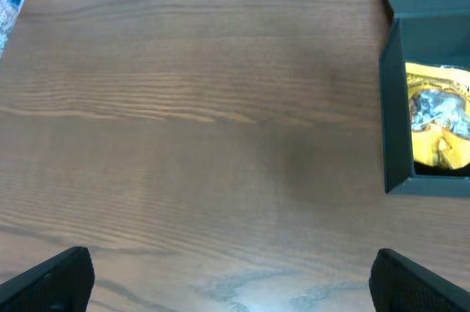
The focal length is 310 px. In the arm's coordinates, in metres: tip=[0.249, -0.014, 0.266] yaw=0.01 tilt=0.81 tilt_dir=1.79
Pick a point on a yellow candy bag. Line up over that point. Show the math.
Yellow candy bag: pixel (447, 91)
Going straight down, the gripper lands at: (277, 263)
Offset right in the image: about 0.191 m
Offset up in the image: about 0.175 m
Image right, in the arm's axes = (cos(yaw), sin(yaw)) = (cos(0.01), sin(0.01)) = (1.000, 0.010)
Image up, in the arm's axes = (-sin(yaw), cos(yaw)) = (-0.010, 1.000)
Move = offset right * image right + offset up * image up = 0.191 * (1.000, 0.010) + 0.175 * (-0.010, 1.000) = (0.189, 0.177) m
Target = tip + move = (0.249, -0.014) + (0.189, 0.177) = (0.438, 0.163) m
Distance to move = sqrt(0.189^2 + 0.177^2) = 0.259 m
Lined up before moving (within 0.02 m)? 0.259 >= 0.02, so no
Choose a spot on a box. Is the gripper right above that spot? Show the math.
Box: pixel (458, 26)
Going straight down, the gripper lands at: (277, 263)
Offset right in the image: about 0.209 m
Offset up in the image: about 0.245 m
Image right, in the arm's axes = (cos(yaw), sin(yaw)) = (cos(0.01), sin(0.01)) = (1.000, 0.010)
Image up, in the arm's axes = (-sin(yaw), cos(yaw)) = (-0.010, 1.000)
Move = offset right * image right + offset up * image up = 0.209 * (1.000, 0.010) + 0.245 * (-0.010, 1.000) = (0.207, 0.247) m
Target = tip + move = (0.249, -0.014) + (0.207, 0.247) = (0.456, 0.233) m
Distance to move = sqrt(0.207^2 + 0.247^2) = 0.322 m
Lined up (within 0.02 m)? 0.322 >= 0.02, so no
